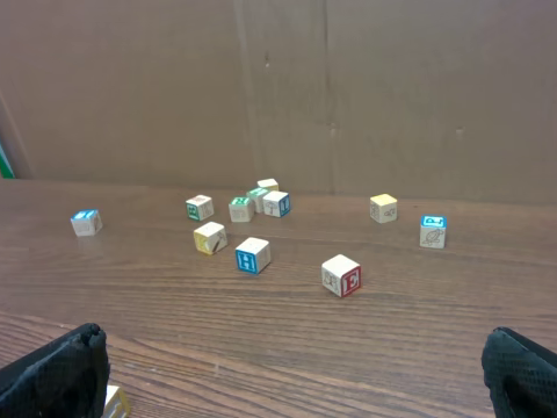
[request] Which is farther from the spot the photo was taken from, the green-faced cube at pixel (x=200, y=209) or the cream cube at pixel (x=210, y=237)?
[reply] The green-faced cube
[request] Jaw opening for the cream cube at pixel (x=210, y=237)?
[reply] 1.7 in
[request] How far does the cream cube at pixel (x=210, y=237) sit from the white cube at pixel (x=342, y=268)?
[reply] 7.6 in
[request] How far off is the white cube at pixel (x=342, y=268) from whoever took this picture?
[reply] 15.7 in
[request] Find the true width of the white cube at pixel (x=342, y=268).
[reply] 1.6 in
